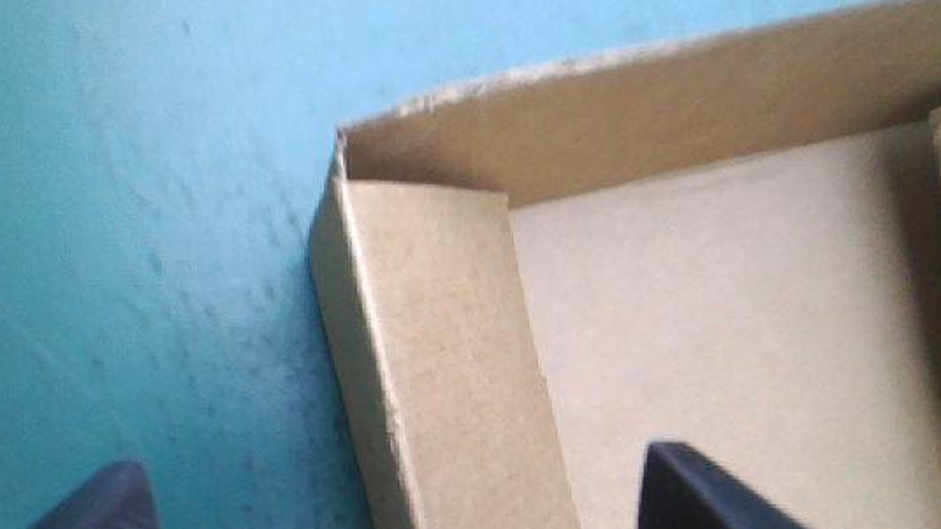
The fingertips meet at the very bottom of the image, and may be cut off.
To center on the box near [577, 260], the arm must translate right.
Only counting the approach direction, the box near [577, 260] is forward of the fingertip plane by 19 cm.
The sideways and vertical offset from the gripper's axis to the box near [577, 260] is 7 cm to the right and 3 cm down.
